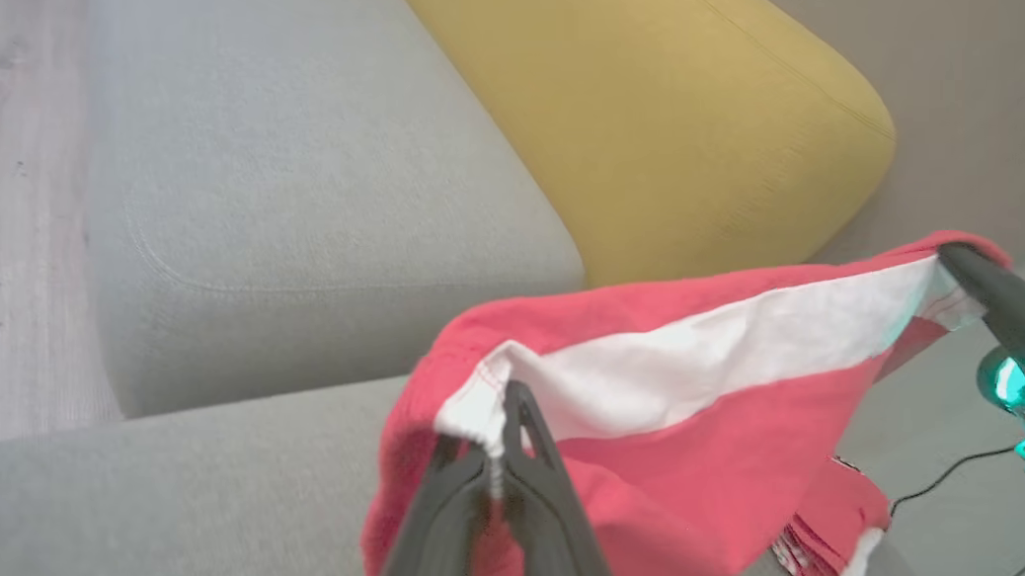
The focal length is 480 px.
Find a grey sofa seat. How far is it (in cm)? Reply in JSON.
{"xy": [319, 207], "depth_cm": 49.0}
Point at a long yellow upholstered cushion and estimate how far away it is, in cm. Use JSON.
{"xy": [696, 126], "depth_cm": 59.9}
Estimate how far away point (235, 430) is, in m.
0.324
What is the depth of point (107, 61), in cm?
54.1
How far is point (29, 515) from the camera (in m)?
0.242
